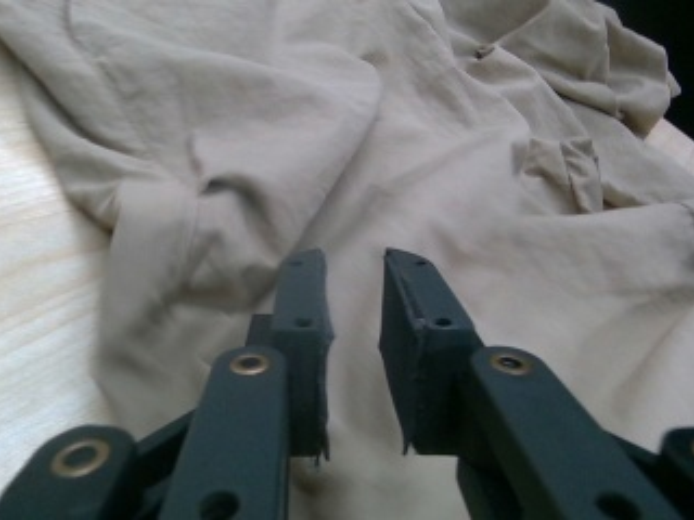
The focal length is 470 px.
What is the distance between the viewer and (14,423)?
109 millimetres

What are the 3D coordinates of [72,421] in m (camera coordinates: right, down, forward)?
(-0.071, 0.042, 0.115)

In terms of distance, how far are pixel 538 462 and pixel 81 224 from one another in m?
0.15

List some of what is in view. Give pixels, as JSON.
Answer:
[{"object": "cloth", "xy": [283, 131]}]

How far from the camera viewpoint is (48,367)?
119 millimetres

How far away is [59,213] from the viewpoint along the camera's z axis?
147 mm

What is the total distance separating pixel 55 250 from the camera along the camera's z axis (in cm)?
14.0

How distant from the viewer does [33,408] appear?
0.11m

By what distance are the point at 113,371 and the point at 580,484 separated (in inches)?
3.86

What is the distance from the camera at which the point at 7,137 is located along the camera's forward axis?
156 millimetres

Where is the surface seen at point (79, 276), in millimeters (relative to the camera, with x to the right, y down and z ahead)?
(-81, 5, 136)

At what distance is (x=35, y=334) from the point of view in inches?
4.83

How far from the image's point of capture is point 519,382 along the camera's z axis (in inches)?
2.74

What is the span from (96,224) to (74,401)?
0.06 m
